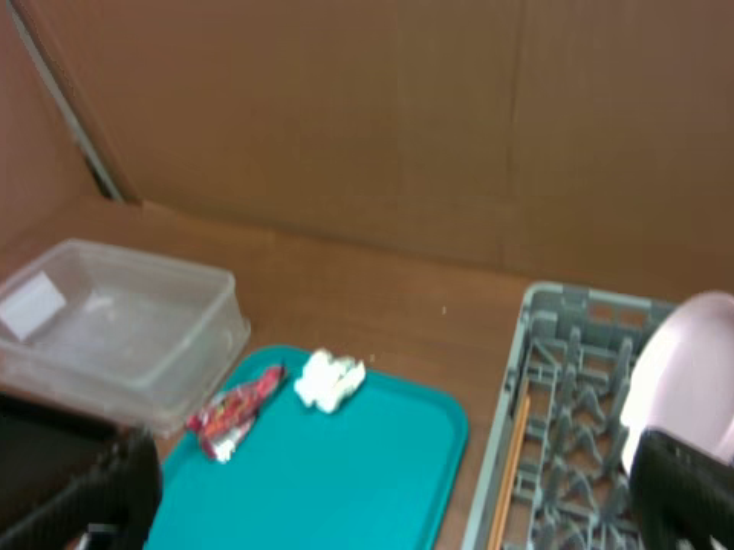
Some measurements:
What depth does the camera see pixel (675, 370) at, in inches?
18.2 inches.

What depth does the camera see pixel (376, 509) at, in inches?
19.7 inches.

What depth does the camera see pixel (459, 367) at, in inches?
24.4 inches.

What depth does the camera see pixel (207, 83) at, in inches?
29.8 inches.

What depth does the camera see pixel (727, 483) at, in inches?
2.7 inches.

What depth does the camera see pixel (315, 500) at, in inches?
20.3 inches.

